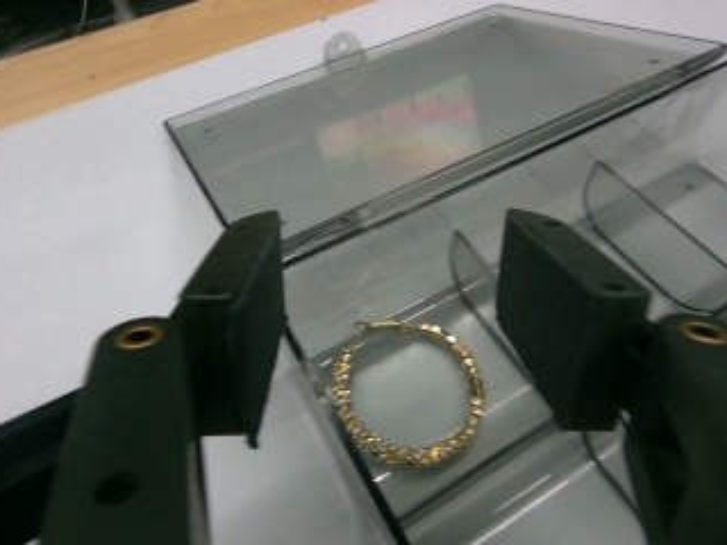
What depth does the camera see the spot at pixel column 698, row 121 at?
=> 18.5 cm
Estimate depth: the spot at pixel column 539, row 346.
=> 9.4 cm
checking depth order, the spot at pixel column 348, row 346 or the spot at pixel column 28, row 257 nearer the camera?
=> the spot at pixel column 348, row 346
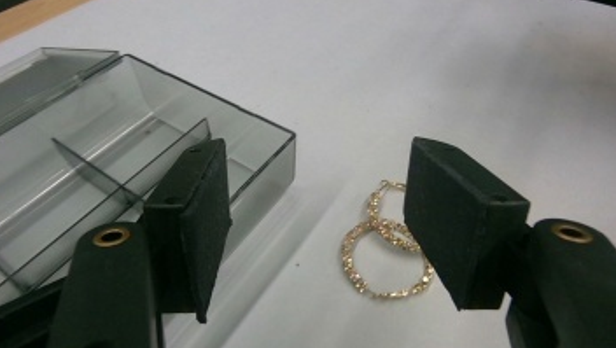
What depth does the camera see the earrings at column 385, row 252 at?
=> 18.8 cm
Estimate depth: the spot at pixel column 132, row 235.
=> 7.3 cm
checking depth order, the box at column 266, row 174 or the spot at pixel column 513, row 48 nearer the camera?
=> the box at column 266, row 174
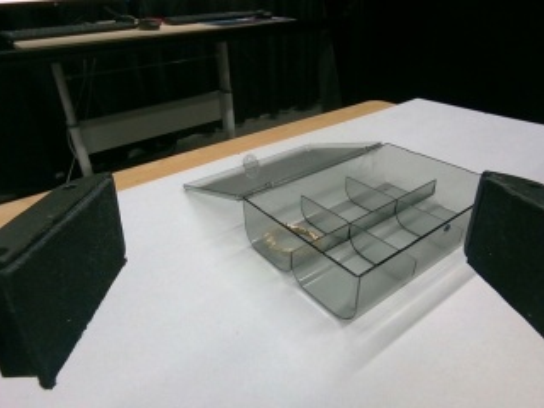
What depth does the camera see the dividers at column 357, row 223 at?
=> 30.2 cm
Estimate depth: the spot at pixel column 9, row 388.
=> 20.7 cm
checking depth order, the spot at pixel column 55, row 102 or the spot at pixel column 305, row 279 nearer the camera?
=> the spot at pixel column 305, row 279
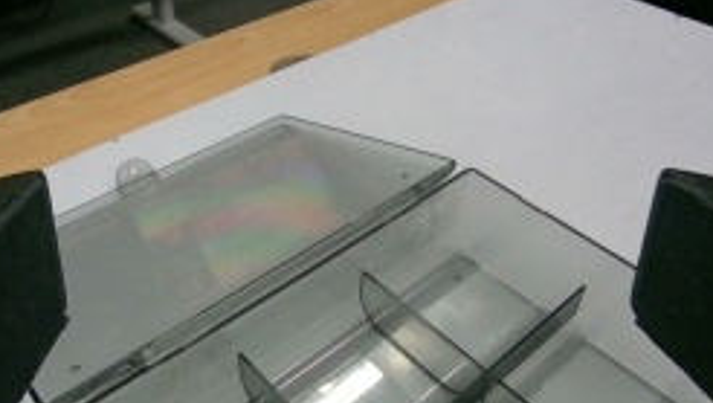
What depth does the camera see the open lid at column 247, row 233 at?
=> 28.8 cm
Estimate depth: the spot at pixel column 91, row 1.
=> 201.4 cm
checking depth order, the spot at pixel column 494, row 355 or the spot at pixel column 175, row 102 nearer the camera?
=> the spot at pixel column 494, row 355
